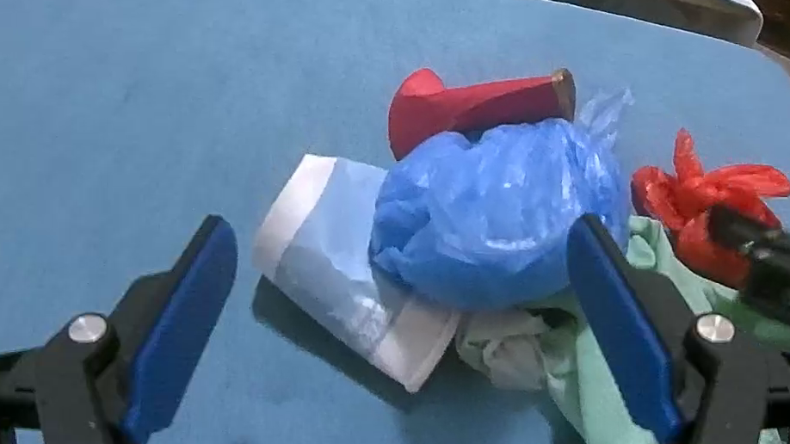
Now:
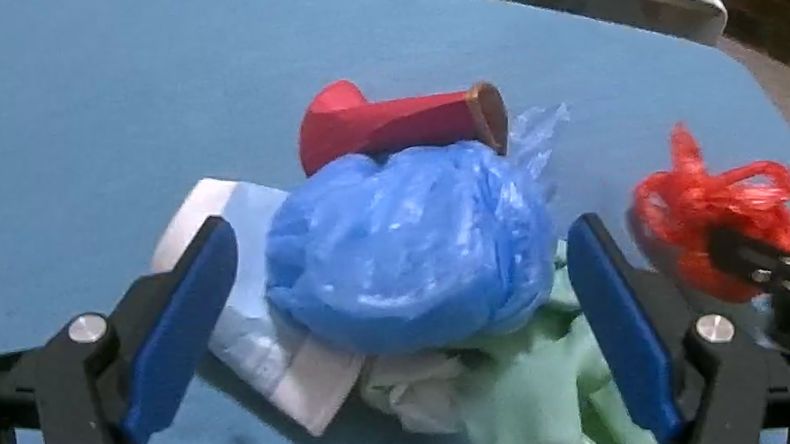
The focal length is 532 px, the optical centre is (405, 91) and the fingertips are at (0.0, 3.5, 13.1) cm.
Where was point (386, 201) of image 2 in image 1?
[492, 167]
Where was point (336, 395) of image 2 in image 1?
[434, 351]
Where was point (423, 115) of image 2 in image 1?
[509, 97]
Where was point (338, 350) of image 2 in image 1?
[438, 308]
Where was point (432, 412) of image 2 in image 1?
[520, 367]
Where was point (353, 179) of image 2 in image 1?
[454, 151]
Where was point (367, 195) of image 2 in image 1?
[473, 163]
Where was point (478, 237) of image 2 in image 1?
[576, 195]
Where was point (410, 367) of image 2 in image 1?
[502, 324]
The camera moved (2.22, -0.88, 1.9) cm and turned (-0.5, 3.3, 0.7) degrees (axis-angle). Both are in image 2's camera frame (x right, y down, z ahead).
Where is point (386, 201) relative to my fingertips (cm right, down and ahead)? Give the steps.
Match in image 1: (492, 167)
Lens distortion: small
Corrected for the turn = (492, 167) rotated by (0.5, -3.3, -0.7) degrees = (462, 161)
Parallax in x = 462 - 386 = 76 px
Pixels from centre = 462 - 405 = 57 px
Depth = (focal length * move right - pixels from centre * move ahead) / parallax = (532 * 2.22 - 57 * 1.9) / 76 = (1181.04 - 108.3) / 76 = 1072.74 / 76 = 14.1 cm
Right of the camera = (x - centre x) * depth / focal length = (386 - 405) * 14.1 / 532 = -0.5 cm
Down from the camera = (y - centre y) * depth / focal length = (201 - 91) * 14.1 / 532 = 2.9 cm
Offset = (right, down, depth) - fingertips = (-0.5, 2.9, 14.1) - (0.0, 3.5, 13.1) = (-0.5, -0.6, 1.0) cm
Between the fingers? maybe
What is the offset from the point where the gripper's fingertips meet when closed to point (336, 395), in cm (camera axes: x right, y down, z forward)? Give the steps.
Match in image 1: (434, 351)
Lens distortion: too large to triangulate
Estimated depth ~ 14.3 cm
Right of the camera ~ -2.1 cm
Down from the camera ~ 9.3 cm
Offset = (right, down, depth) - fingertips = (-2.1, 9.3, 14.3) - (0.0, 3.5, 13.1) = (-2.1, 5.8, 1.2) cm
Between the fingers? no
